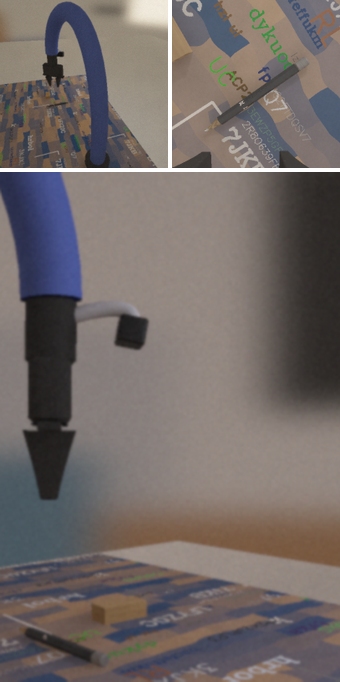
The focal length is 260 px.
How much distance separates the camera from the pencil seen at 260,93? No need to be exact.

25 centimetres

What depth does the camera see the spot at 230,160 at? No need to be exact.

28 centimetres

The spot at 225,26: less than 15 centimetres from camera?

Nope

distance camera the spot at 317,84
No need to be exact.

26 centimetres

